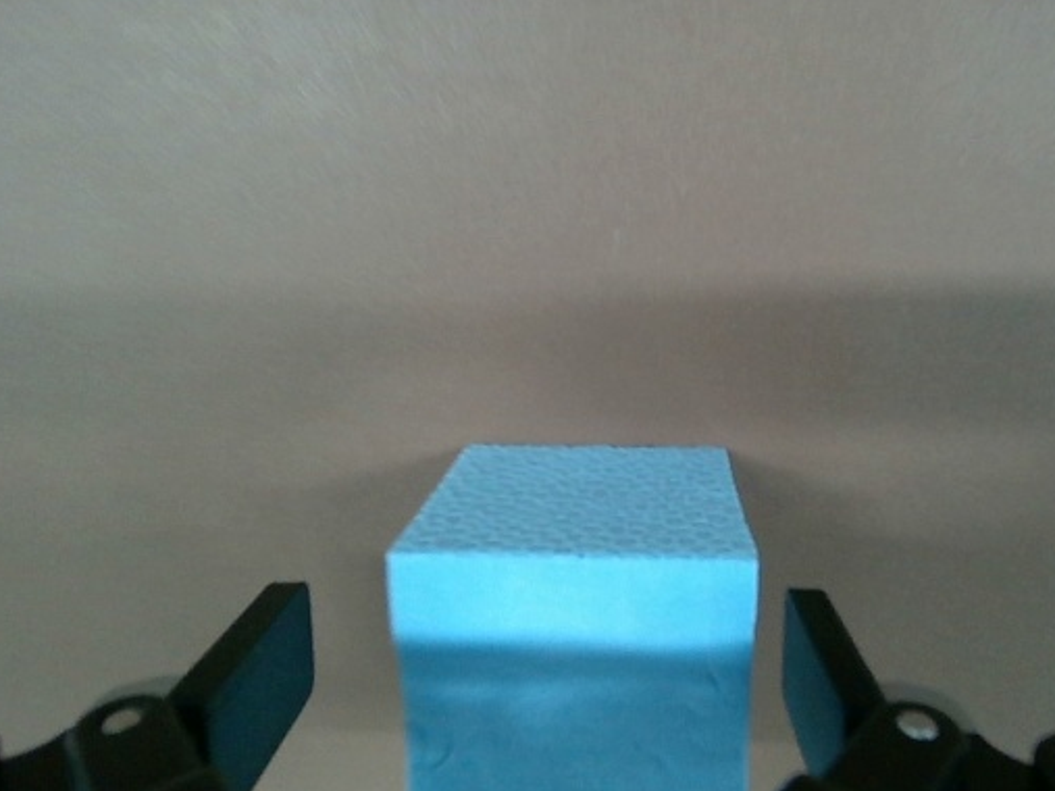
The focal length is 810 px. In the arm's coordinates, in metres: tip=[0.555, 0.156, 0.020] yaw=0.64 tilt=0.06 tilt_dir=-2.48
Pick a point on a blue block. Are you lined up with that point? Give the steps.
Blue block: pixel (569, 646)
Going straight down, the gripper lands at: (555, 606)
Offset right in the picture ≈ 0.006 m
Offset up in the picture ≈ 0.009 m, after correcting for the viewing angle (in raw pixels, the point is below the landing spot)
Picture right, in the arm's axes = (cos(yaw), sin(yaw)) = (cos(0.64), sin(0.64)) = (0.802, 0.597)
Picture up, in the arm's axes = (-sin(yaw), cos(yaw)) = (-0.597, 0.802)
Move = offset right × picture right + offset up × picture up = 0.006 × (0.802, 0.597) + 0.009 × (-0.597, 0.802) = (-0.001, 0.011) m
New position = tip + move = (0.555, 0.156) + (-0.001, 0.011) = (0.554, 0.167) m
Length of the move = √((-0.001)² + 0.011²) = 0.011 m
Lined up (within 0.02 m)? 0.011 < 0.02, so yes
